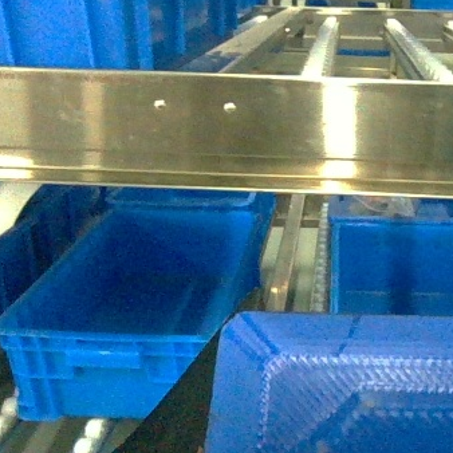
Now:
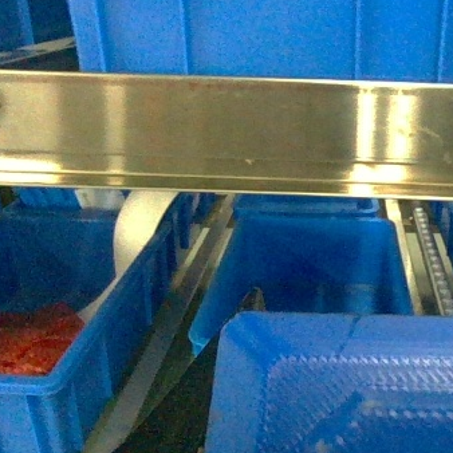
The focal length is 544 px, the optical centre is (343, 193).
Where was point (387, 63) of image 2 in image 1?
[42, 50]
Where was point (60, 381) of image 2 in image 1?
out of view
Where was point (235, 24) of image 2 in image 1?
out of view
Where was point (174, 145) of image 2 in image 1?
out of view
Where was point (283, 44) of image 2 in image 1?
out of view
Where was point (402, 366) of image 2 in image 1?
moved
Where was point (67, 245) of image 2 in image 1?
out of view
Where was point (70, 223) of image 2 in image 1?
out of view
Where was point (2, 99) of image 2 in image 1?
out of view
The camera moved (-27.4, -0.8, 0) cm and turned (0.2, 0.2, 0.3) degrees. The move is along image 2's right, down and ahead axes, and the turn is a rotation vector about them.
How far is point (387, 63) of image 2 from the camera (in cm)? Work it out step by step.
Match in image 1: (42, 50)
Lens distortion: small
Without the rotation = (42, 50) rotated by (-0.2, -0.2, -0.3) degrees = (39, 53)
Disparity in x = 39 - 387 = -348 px
Pixels from centre = 39 - 343 = -304 px
Depth = (focal length · move right - pixels from centre · move ahead) / disparity = (544 · (-27.4) - (-304) · 0) / (-348) = (-14905.6 - 0) / (-348) = -14905.6 / (-348) = 42.8 cm
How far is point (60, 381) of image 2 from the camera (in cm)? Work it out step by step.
Match in image 1: out of view, so can't triangulate
Depth ≈ 65.0 cm
